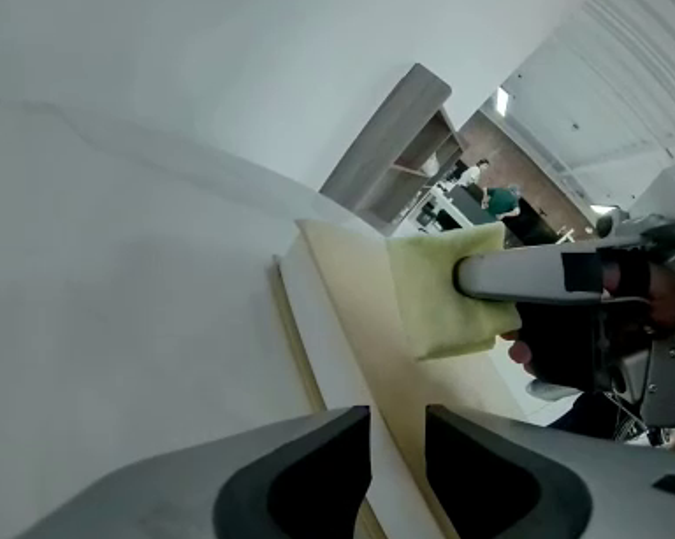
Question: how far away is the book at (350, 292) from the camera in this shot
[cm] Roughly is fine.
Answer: The depth is 16 cm.

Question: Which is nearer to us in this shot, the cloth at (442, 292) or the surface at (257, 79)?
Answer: The closer one is the cloth at (442, 292).

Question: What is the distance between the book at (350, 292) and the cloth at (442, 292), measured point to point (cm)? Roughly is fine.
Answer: I'd say 5 cm.

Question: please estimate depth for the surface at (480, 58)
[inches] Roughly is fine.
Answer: 31 in.

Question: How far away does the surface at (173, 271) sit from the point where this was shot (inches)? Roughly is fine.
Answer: The depth is 6 in.

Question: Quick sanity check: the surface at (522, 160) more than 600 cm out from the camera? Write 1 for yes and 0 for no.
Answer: 0

